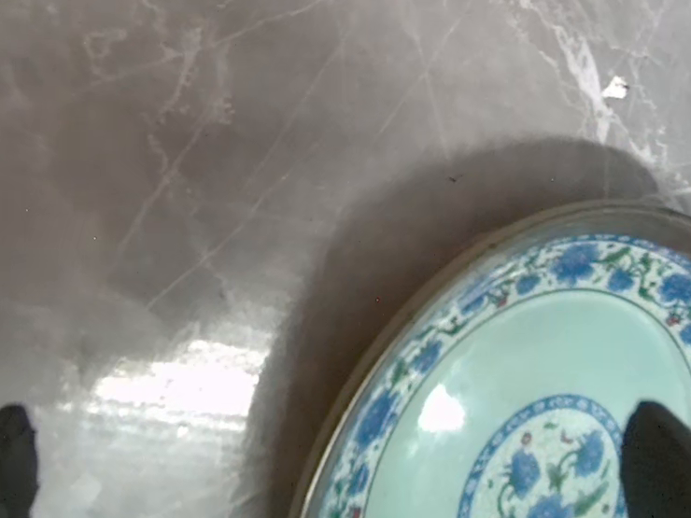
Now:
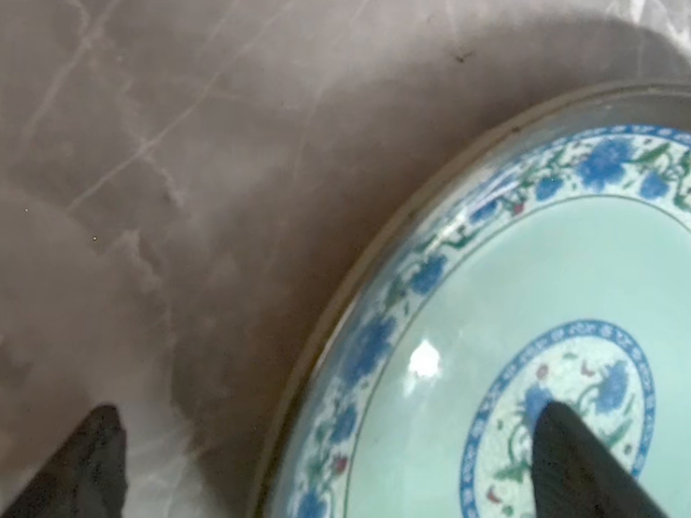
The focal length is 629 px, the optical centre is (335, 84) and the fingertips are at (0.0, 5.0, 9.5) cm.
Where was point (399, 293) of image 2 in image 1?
[402, 372]
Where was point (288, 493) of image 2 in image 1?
out of view
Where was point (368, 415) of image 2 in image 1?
[378, 473]
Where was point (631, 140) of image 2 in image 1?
[596, 245]
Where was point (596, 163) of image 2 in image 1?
[567, 263]
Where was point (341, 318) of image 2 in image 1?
[357, 392]
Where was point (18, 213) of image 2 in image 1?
[112, 309]
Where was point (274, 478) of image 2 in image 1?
out of view
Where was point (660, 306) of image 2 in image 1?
[631, 383]
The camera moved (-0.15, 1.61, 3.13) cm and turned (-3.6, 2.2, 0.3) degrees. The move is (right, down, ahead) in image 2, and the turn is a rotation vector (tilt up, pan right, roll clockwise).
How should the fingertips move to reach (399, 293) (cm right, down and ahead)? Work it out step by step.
In image 1: (402, 372)
Lens distortion: small, but non-square pixels can throw off triangulation
Estimated depth ≈ 11.3 cm
Right of the camera ≈ 1.2 cm
Down from the camera ≈ 3.5 cm
From the fingertips = (right, down, depth) - fingertips = (1.2, 3.5, 11.3) - (0.0, 5.0, 9.5) = (1.2, -1.5, 1.8) cm
Would closing now pinch that exact spot? no
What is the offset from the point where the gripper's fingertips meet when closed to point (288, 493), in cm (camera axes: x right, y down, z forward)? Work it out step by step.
In image 1: out of view, so can't triangulate
Estimated depth ≈ 10.3 cm
Right of the camera ≈ -0.8 cm
Down from the camera ≈ 6.3 cm
From the fingertips = (right, down, depth) - fingertips = (-0.8, 6.3, 10.3) - (0.0, 5.0, 9.5) = (-0.8, 1.3, 0.8) cm
Would closing now pinch that exact spot? maybe
